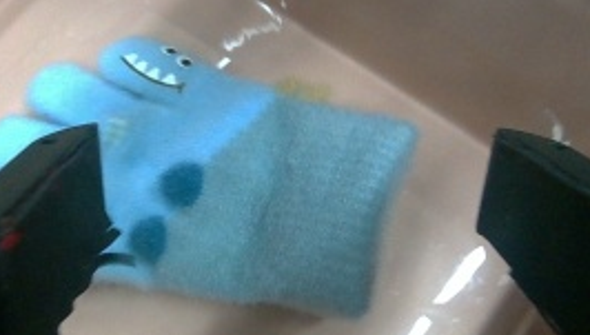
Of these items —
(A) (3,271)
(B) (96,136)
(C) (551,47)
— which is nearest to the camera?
(A) (3,271)

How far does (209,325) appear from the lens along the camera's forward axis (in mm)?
157

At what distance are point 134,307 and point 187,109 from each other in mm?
68

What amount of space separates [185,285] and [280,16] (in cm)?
10.4

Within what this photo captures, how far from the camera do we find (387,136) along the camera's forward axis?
0.130 m

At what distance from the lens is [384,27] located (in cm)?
15.6

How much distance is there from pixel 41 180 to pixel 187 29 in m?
0.120

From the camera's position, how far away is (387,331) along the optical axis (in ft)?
0.516

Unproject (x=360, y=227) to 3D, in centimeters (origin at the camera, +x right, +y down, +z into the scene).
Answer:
(1.6, 1.5, 12.5)

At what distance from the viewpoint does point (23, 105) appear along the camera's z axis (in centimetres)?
17.2

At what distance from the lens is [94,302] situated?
0.517 ft

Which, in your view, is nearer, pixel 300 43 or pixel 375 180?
pixel 375 180

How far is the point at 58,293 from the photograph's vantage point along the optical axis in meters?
0.077

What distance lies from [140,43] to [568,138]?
137mm

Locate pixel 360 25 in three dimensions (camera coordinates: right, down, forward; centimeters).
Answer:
(2.2, -4.8, 16.1)

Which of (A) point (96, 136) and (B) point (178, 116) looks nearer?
(A) point (96, 136)

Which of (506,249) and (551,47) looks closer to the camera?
(506,249)

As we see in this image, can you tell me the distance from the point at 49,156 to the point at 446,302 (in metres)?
0.128

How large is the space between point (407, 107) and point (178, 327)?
10.8 cm

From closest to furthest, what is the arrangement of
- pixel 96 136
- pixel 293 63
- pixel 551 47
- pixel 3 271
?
pixel 3 271 → pixel 96 136 → pixel 551 47 → pixel 293 63

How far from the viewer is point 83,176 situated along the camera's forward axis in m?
0.085

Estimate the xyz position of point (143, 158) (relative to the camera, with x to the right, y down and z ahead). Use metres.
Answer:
(-0.046, -0.003, 0.143)

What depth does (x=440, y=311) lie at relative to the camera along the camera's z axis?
0.159 metres
